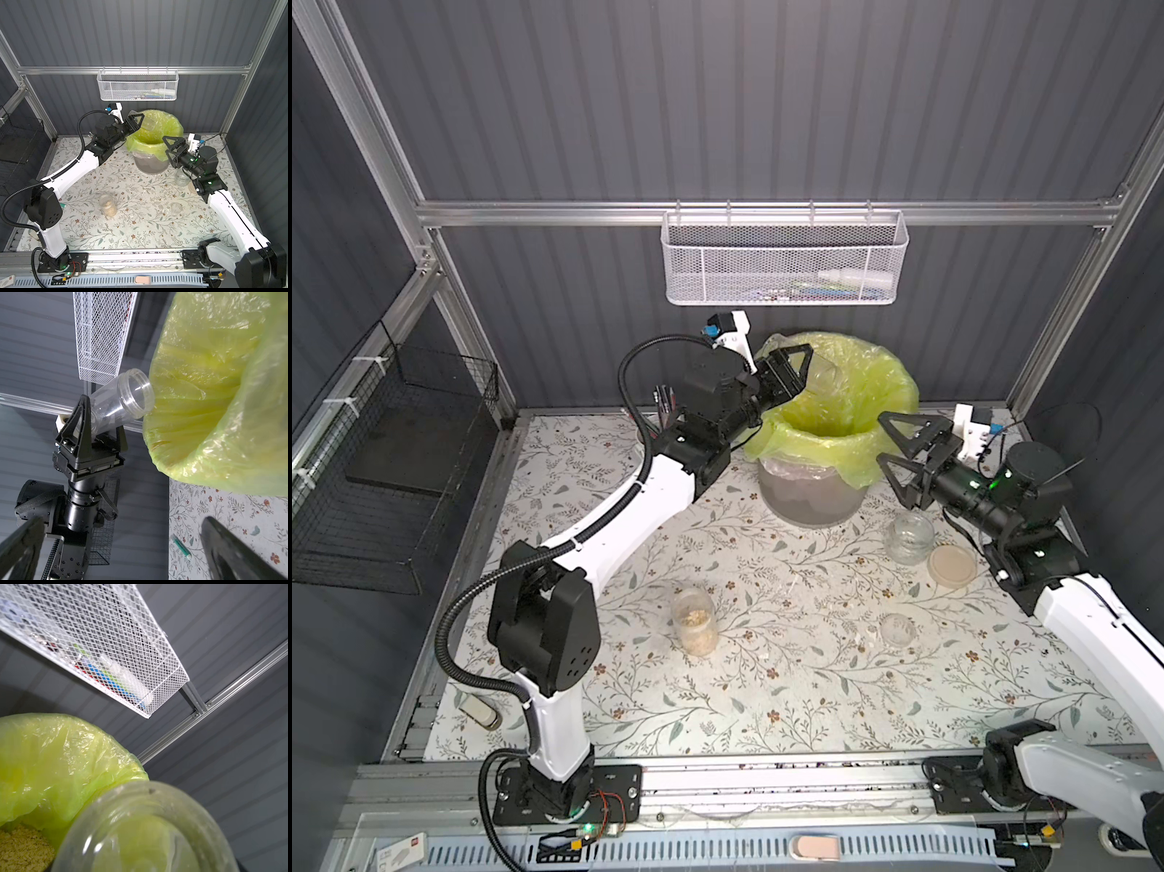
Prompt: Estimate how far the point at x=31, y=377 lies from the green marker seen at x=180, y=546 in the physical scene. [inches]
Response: 34.0 in

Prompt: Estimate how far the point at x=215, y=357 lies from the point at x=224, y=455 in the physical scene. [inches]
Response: 8.0 in

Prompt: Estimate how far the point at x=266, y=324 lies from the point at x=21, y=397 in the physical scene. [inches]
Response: 38.0 in

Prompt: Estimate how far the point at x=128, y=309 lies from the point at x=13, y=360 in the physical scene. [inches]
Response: 21.3 in

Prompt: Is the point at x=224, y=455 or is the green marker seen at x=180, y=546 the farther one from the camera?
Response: the green marker seen at x=180, y=546

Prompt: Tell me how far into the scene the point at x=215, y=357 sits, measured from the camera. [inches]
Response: 10.6 in

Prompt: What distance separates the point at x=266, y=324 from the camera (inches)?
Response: 3.8 in

